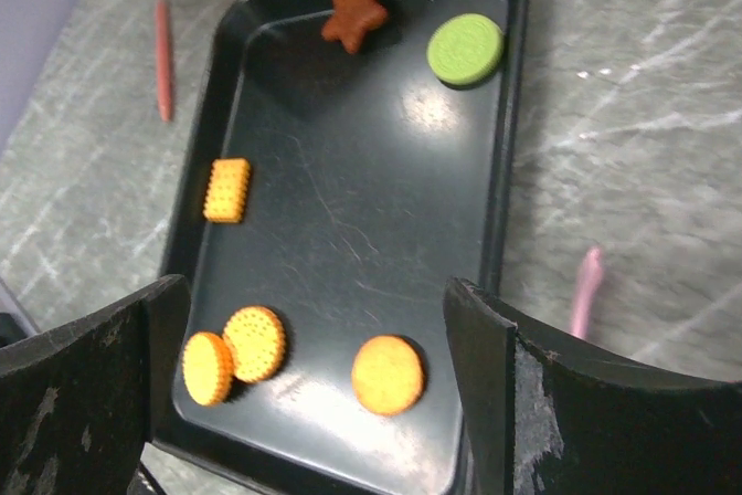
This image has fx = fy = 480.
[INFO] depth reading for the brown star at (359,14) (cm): 32.0
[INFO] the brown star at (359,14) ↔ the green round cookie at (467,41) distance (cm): 7.7
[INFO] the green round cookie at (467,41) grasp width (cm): 4.4
